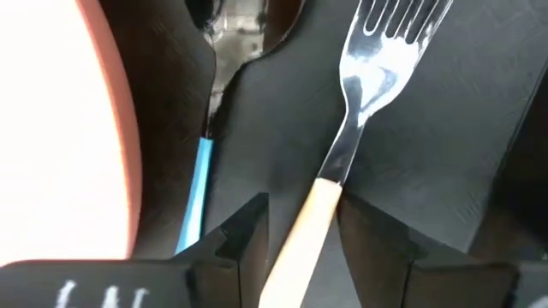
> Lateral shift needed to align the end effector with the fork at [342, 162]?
1.6 cm to the right
